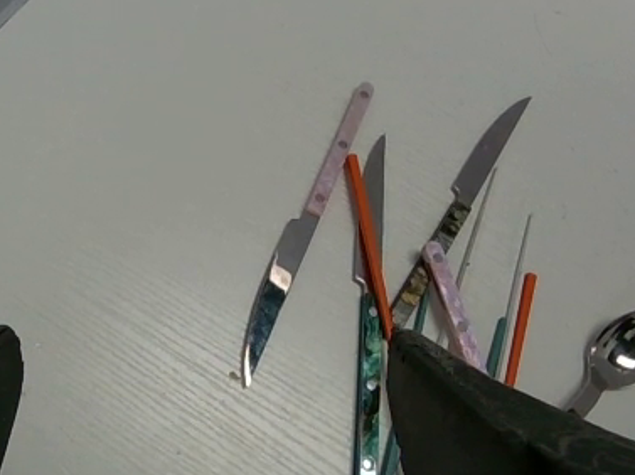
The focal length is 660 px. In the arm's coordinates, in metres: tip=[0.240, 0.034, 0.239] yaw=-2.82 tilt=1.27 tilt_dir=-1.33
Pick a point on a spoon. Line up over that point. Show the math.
Spoon: pixel (625, 347)
Where the gripper would land: (121, 453)
Offset right in the image: about 0.315 m
Offset up in the image: about 0.069 m
Image right, in the arm's axes = (cos(yaw), sin(yaw)) = (cos(-2.82), sin(-2.82)) = (-0.949, -0.316)
Image up, in the arm's axes = (-sin(yaw), cos(yaw)) = (0.316, -0.949)
Move = offset right * image right + offset up * image up = 0.315 * (-0.949, -0.316) + 0.069 * (0.316, -0.949) = (-0.277, -0.165) m
Goal = tip + move = (0.240, 0.034) + (-0.277, -0.165) = (-0.037, -0.131) m
Distance to move = sqrt((-0.277)^2 + (-0.165)^2) = 0.322 m
Already lined up (within 0.02 m)? 0.322 >= 0.02, so no
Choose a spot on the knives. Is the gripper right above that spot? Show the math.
Knives: pixel (368, 364)
Where the gripper would land: (121, 453)
Offset right in the image: about 0.144 m
Offset up in the image: about 0.054 m
Image right, in the arm's axes = (cos(yaw), sin(yaw)) = (cos(-2.82), sin(-2.82)) = (-0.949, -0.316)
Image up, in the arm's axes = (-sin(yaw), cos(yaw)) = (0.316, -0.949)
Move = offset right * image right + offset up * image up = 0.144 * (-0.949, -0.316) + 0.054 * (0.316, -0.949) = (-0.120, -0.097) m
Goal = tip + move = (0.240, 0.034) + (-0.120, -0.097) = (0.120, -0.063) m
Distance to move = sqrt((-0.120)^2 + (-0.097)^2) = 0.154 m
Lined up (within 0.02 m)? 0.154 >= 0.02, so no
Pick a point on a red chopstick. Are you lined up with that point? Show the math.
Red chopstick: pixel (364, 238)
Where the gripper would land: (121, 453)
Offset right in the image: about 0.146 m
Offset up in the image: about 0.137 m
Image right, in the arm's axes = (cos(yaw), sin(yaw)) = (cos(-2.82), sin(-2.82)) = (-0.949, -0.316)
Image up, in the arm's axes = (-sin(yaw), cos(yaw)) = (0.316, -0.949)
Move = offset right * image right + offset up * image up = 0.146 * (-0.949, -0.316) + 0.137 * (0.316, -0.949) = (-0.095, -0.176) m
Goal = tip + move = (0.240, 0.034) + (-0.095, -0.176) = (0.145, -0.142) m
Distance to move = sqrt((-0.095)^2 + (-0.176)^2) = 0.200 m
Lined up (within 0.02 m)? 0.200 >= 0.02, so no
